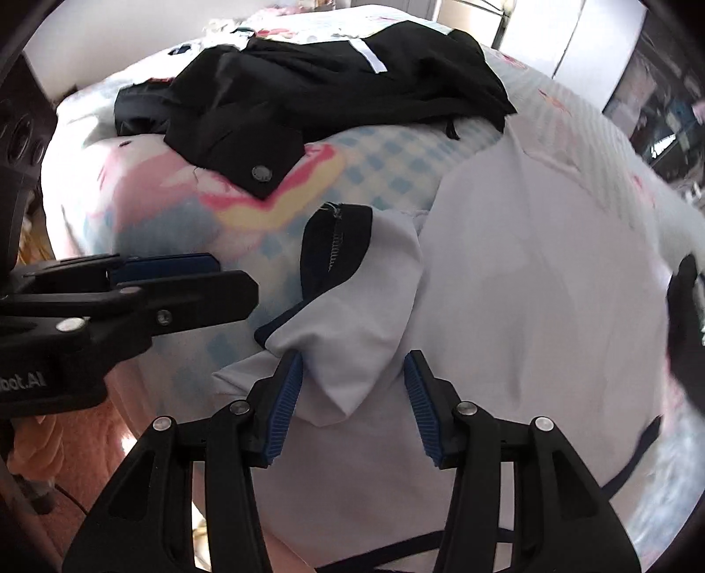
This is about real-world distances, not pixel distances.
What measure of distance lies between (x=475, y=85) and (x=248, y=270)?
13.88 inches

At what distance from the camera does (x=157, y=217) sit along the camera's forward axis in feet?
0.36

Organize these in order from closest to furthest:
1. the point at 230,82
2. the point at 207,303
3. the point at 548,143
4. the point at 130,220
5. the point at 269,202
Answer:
1. the point at 207,303
2. the point at 130,220
3. the point at 269,202
4. the point at 230,82
5. the point at 548,143

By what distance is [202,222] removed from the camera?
0.12 m

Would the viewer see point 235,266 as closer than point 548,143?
Yes

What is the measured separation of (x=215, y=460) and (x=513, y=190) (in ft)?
0.85

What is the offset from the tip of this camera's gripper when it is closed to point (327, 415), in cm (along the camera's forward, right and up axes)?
(-2.1, -1.1, -1.9)

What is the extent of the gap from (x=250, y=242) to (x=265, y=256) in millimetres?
11

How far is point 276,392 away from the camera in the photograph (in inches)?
3.23

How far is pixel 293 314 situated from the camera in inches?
4.78

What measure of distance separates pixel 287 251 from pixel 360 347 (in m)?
0.07

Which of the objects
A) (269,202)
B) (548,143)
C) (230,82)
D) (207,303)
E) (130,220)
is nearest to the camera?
(207,303)

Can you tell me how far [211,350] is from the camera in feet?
0.37

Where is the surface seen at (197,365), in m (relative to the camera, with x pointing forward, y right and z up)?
(0.108, -0.071, -0.036)

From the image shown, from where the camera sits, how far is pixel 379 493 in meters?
0.10

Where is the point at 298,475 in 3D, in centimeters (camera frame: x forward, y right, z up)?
(9.7, -2.3, -8.3)

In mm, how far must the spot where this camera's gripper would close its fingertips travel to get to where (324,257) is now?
53

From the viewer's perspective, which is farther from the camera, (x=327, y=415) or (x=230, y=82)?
(x=230, y=82)

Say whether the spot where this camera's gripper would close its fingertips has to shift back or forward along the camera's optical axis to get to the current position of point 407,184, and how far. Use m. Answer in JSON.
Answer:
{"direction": "forward", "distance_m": 0.054}

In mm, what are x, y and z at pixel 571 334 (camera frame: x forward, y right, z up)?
(136, 152, -32)

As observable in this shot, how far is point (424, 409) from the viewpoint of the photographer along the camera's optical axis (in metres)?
0.08

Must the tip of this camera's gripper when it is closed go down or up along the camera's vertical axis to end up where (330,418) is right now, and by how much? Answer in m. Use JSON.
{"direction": "down", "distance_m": 0.020}

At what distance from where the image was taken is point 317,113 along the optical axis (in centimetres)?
20.2

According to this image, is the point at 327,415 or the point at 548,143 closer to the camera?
the point at 327,415

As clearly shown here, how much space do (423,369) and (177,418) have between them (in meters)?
0.12

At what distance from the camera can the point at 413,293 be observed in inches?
4.97
